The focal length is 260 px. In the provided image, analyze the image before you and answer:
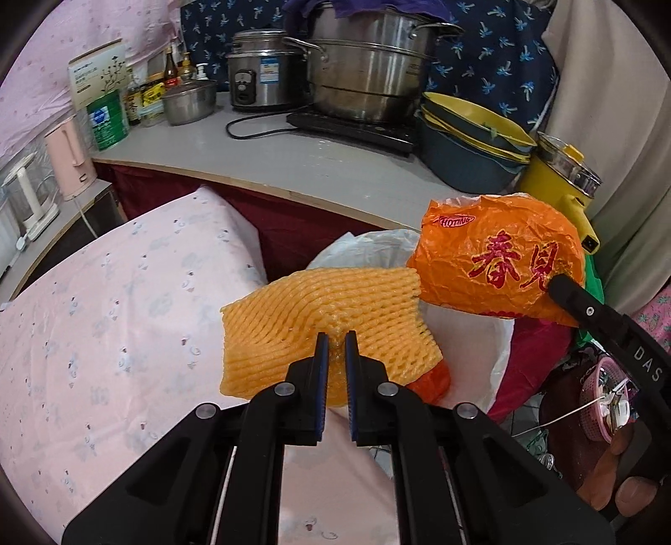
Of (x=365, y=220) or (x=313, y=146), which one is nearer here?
(x=365, y=220)

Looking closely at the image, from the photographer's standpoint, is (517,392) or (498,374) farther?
(517,392)

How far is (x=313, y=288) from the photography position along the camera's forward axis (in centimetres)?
13.3

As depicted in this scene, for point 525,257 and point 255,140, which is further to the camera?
point 255,140

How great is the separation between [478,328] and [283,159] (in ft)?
1.35

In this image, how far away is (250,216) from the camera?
0.57 meters

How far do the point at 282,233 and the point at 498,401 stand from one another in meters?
0.80

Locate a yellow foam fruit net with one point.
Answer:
[323, 327]

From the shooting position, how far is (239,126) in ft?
1.75

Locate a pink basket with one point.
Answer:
[604, 398]

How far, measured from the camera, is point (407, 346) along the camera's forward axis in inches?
5.20

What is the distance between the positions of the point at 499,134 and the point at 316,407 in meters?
0.42

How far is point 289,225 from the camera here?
0.56 metres

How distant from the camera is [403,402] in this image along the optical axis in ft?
0.22

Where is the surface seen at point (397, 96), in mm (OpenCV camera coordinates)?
(122, -353, 420)

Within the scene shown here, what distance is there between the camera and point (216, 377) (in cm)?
21.2

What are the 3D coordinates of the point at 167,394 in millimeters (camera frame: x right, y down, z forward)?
(-166, 120, 192)

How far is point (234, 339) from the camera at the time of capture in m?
0.13

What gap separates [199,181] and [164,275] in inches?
9.24
